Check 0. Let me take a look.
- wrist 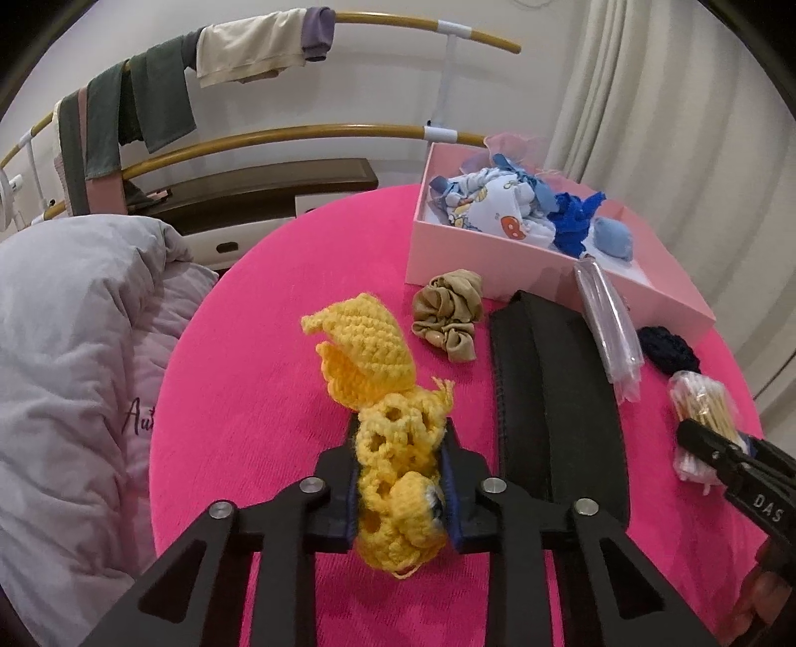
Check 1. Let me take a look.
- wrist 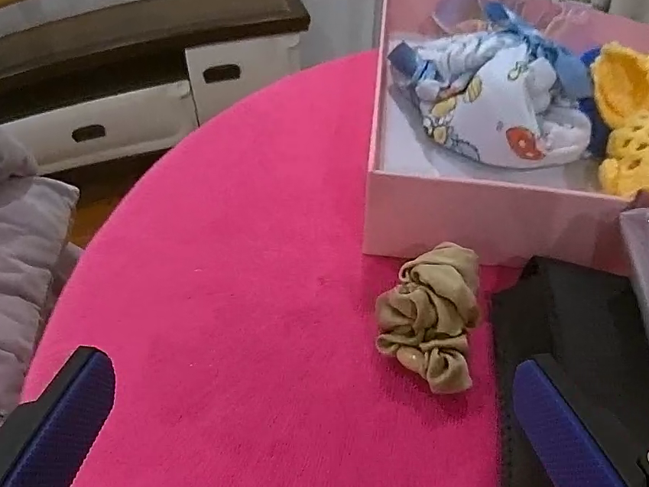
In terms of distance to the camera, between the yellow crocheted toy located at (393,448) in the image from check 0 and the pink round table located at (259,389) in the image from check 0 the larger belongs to the pink round table.
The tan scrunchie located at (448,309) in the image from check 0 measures 39 millimeters across.
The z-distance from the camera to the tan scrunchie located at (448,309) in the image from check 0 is 163 millimeters.
